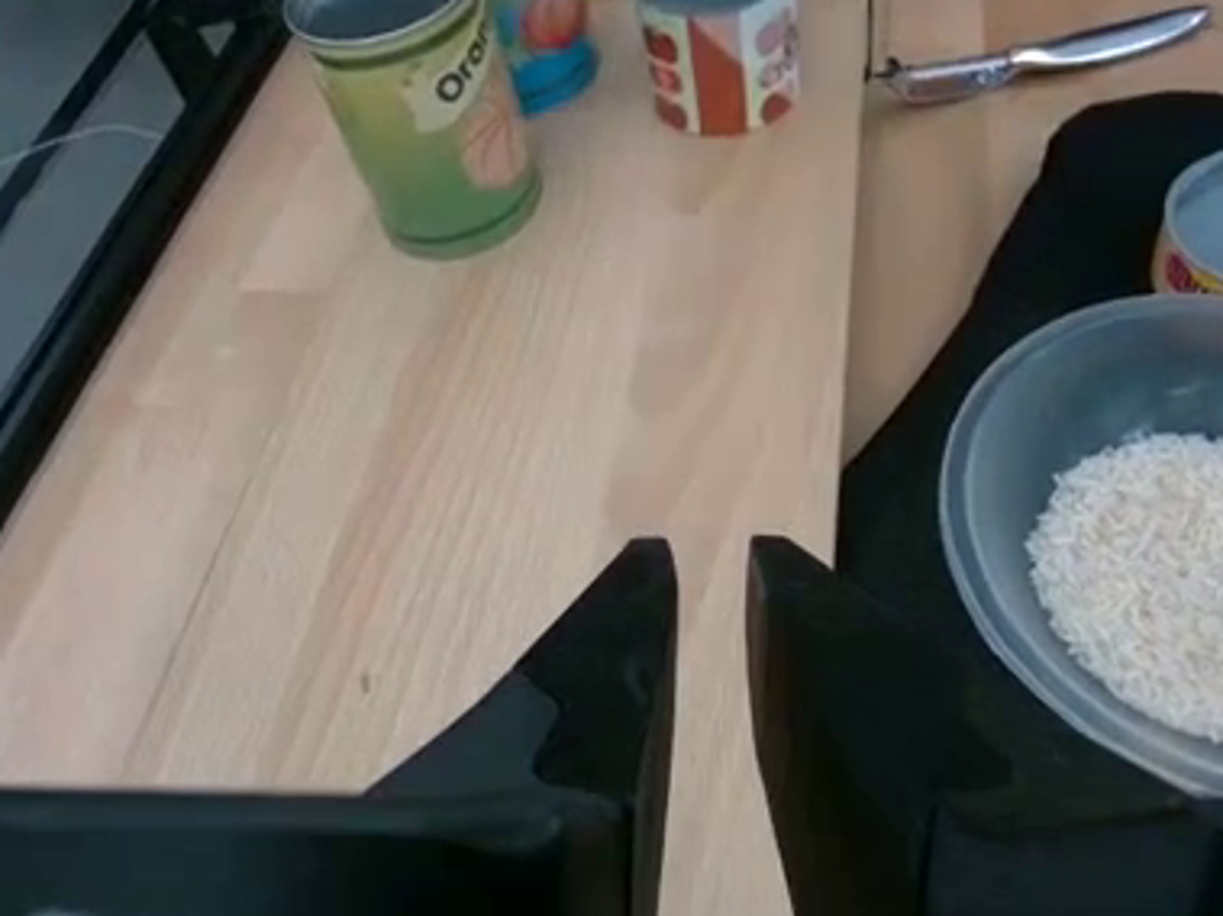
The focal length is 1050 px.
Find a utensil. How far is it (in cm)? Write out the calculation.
Location: (930, 82)
Edge pixels: (890, 85), (1198, 31)
Size in the image = √((1198 − 890)² + (85 − 31)²) = 313 px
Real size ≈ 14.7 cm
Depth = focal length × real size / size in the image = 1050 × 14.7 / 313 = 49.3 cm
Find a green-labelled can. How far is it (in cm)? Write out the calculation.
Location: (385, 11)
Edge pixels: (341, 131), (502, 55)
Size in the image = √((502 − 341)² + (131 − 55)²) = 178 px
Real size ≈ 6.2 cm
Depth = focal length × real size / size in the image = 1050 × 6.2 / 178 = 36.6 cm
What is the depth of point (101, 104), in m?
2.319
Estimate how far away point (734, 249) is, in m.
0.387
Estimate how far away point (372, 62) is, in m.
0.338
